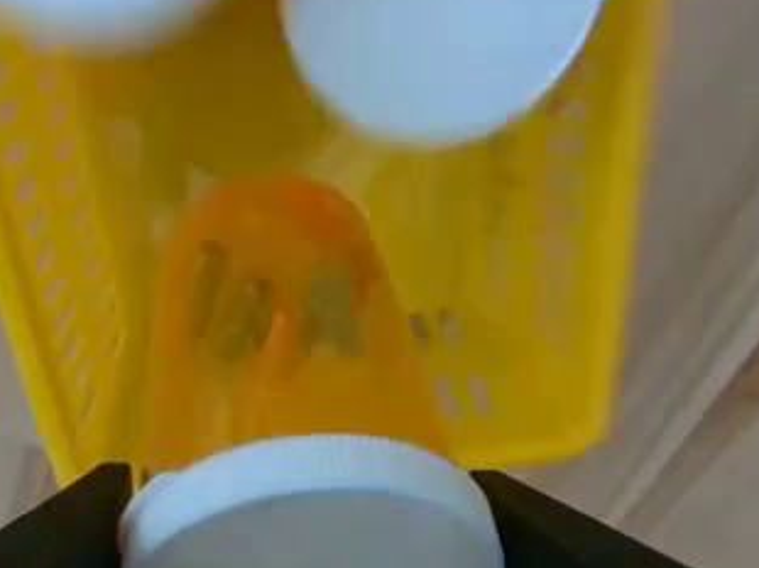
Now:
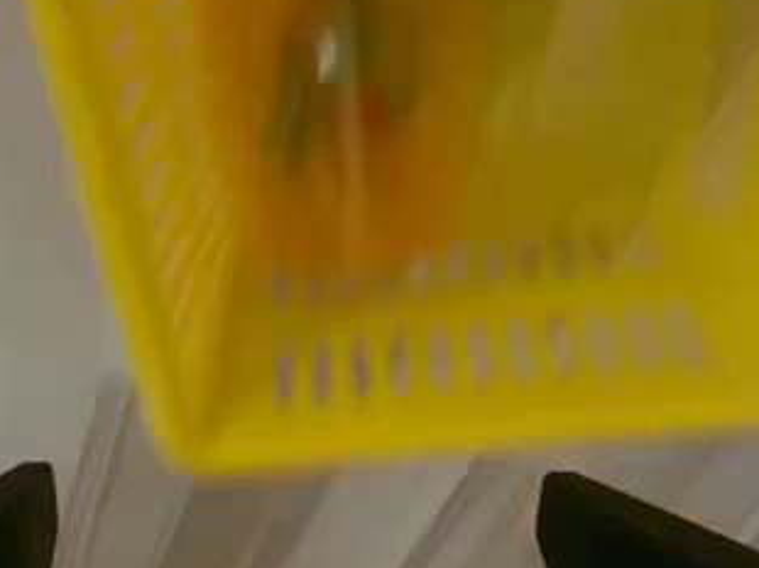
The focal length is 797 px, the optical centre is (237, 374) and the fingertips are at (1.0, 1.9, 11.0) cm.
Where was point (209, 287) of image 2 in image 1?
[107, 367]
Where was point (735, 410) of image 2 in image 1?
[516, 450]
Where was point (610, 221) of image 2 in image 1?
[426, 312]
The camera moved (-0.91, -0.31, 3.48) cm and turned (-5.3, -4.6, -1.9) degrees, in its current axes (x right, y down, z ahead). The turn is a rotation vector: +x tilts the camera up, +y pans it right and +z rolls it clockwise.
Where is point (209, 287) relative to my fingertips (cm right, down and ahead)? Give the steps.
In image 1: (107, 367)
Lens distortion: small
Without the rotation = (107, 367) rotated by (5.3, 4.6, 1.9) degrees = (173, 290)
Parallax in x = 173 - 209 = -36 px
Pixels from centre = 173 - 237 = -64 px
Depth = (focal length * move right - pixels from centre * move ahead) / parallax = (797 * (-0.91) - (-64) * 3.48) / (-36) = (-725.27 - (-222.72)) / (-36) = -502.55 / (-36) = 14.0 cm
Right of the camera = (x - centre x) * depth / focal length = (209 - 237) * 14.0 / 797 = -0.5 cm
Down from the camera = (y - centre y) * depth / focal length = (287 - 374) * 14.0 / 797 = -1.5 cm
Offset = (right, down, depth) - fingertips = (-0.5, -1.5, 14.0) - (1.0, 1.9, 11.0) = (-1.5, -3.4, 3.0) cm
If I closed now, would that point be between the fingertips? no
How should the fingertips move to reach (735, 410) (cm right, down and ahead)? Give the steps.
In image 1: (516, 450)
Lens distortion: small
Without the rotation = (516, 450) rotated by (5.3, 4.6, 1.9) degrees = (587, 388)
Parallax in x = 587 - 735 = -148 px
Pixels from centre = 587 - 237 = 350 px
Depth = (focal length * move right - pixels from centre * move ahead) / parallax = (797 * (-0.91) - 350 * 3.48) / (-148) = (-725.27 - 1218) / (-148) = -1943.27 / (-148) = 13.1 cm
Right of the camera = (x - centre x) * depth / focal length = (735 - 237) * 13.1 / 797 = 8.2 cm
Down from the camera = (y - centre y) * depth / focal length = (410 - 374) * 13.1 / 797 = 0.6 cm
Offset = (right, down, depth) - fingertips = (8.2, 0.6, 13.1) - (1.0, 1.9, 11.0) = (7.2, -1.3, 2.1) cm
If I closed now, would that point be between the fingertips? no
